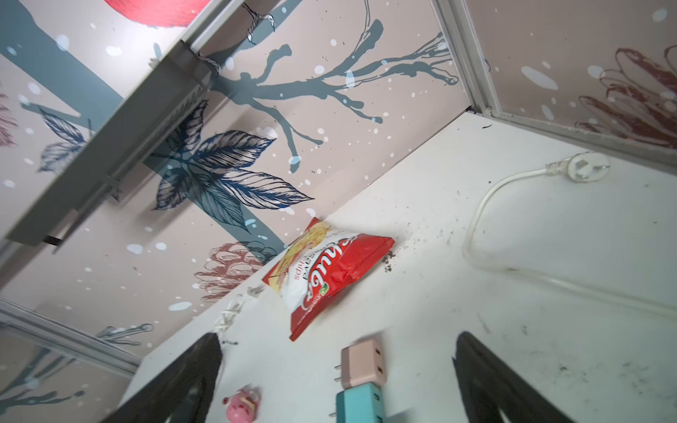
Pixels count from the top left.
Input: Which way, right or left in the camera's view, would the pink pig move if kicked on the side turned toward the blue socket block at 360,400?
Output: left
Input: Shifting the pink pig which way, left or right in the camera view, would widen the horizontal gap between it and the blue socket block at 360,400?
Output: left
